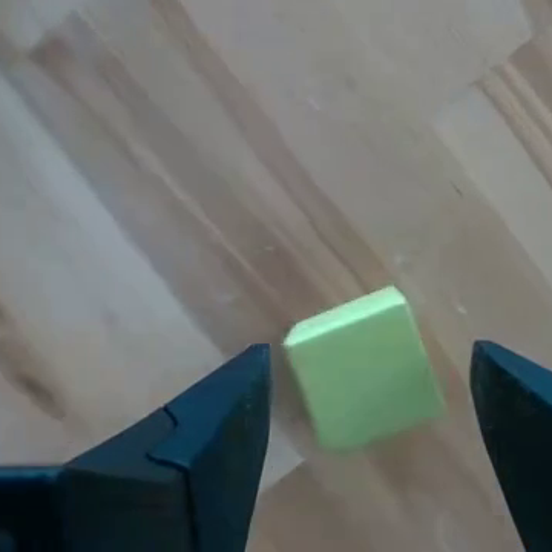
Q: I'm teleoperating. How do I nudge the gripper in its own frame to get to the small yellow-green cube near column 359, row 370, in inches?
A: 0.1 left / 0.2 down / 0.2 forward
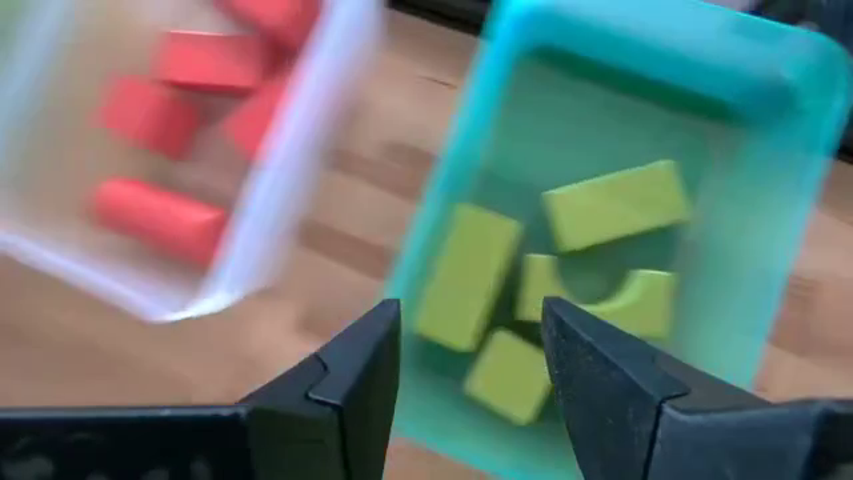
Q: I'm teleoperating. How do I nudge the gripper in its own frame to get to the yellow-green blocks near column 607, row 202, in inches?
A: 2.6 right / 0.2 up / 3.6 forward
